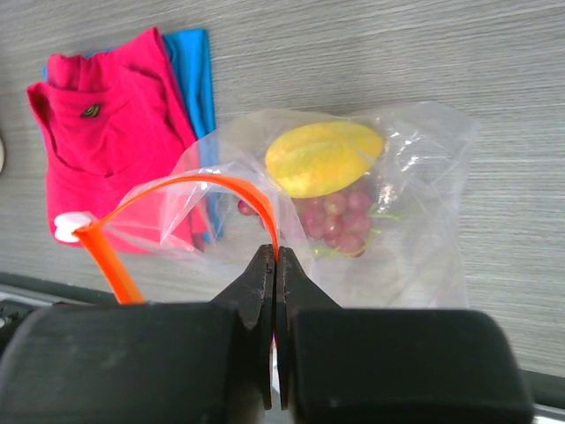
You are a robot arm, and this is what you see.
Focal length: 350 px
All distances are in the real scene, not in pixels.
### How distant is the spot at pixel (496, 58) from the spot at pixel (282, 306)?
Approximately 27.1 cm.

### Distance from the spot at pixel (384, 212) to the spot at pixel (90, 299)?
Approximately 44.5 cm.

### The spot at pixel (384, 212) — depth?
Approximately 30.5 cm.

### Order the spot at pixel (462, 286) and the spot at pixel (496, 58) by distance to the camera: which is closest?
The spot at pixel (496, 58).

